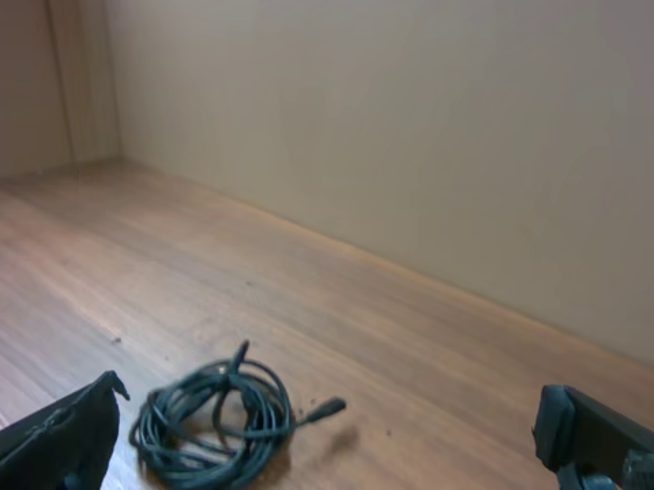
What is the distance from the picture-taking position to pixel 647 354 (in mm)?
536

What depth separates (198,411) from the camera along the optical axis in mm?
426

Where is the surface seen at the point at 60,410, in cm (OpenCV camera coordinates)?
(-4.6, 2.9, 7.7)

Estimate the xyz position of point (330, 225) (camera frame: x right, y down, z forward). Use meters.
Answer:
(0.007, -0.034, 0.766)

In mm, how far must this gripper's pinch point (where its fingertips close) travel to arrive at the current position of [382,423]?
366

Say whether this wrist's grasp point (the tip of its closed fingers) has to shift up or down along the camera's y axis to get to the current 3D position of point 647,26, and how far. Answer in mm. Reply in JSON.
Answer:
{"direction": "up", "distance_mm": 253}

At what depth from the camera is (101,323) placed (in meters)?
0.53

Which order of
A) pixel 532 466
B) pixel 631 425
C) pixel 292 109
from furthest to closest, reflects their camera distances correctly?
1. pixel 292 109
2. pixel 532 466
3. pixel 631 425

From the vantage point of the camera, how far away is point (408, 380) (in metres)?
0.48

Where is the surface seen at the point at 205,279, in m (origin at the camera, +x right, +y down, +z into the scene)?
(-0.171, 0.049, 0.624)

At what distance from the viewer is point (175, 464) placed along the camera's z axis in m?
0.36

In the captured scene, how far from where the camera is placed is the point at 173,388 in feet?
1.35

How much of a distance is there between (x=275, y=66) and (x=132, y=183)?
1.316ft

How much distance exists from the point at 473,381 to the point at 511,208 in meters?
0.23

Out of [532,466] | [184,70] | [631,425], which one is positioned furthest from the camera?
[184,70]

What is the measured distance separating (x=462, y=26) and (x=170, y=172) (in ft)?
2.25

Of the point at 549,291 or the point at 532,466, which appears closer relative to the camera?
the point at 532,466

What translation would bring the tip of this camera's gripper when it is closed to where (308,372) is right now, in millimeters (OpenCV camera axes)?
(-21, 104, 388)

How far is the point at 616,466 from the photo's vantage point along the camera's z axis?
7.1 centimetres

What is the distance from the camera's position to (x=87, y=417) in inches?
3.29

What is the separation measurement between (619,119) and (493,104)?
137 mm

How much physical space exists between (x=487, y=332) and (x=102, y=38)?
0.95 metres

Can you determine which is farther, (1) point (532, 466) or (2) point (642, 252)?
(2) point (642, 252)

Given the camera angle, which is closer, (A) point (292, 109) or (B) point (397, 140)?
(B) point (397, 140)

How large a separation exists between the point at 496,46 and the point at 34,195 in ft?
2.67

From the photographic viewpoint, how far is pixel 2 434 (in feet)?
0.23

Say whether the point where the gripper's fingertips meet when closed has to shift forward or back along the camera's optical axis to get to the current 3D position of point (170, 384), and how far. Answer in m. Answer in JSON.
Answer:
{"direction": "forward", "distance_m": 0.327}
